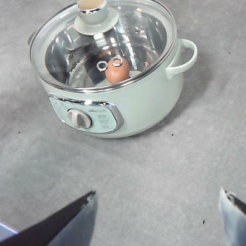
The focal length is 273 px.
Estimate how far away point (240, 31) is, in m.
0.613
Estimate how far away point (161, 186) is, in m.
0.439
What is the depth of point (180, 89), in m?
0.486
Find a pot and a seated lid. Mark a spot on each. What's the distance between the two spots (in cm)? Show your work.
Pot: at (140, 109), depth ≈ 42.8 cm
Seated lid: at (102, 45), depth ≈ 51.2 cm
Difference across the image ≈ 15.0 cm
Depth difference = 51.2 - 42.8 = 8.4 cm
Distance = sqrt(difference across the image^2 + depth difference^2) = sqrt(15.0^2 + 8.4^2) = 17.2 cm
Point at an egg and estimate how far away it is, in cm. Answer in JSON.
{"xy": [118, 70], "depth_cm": 45.8}
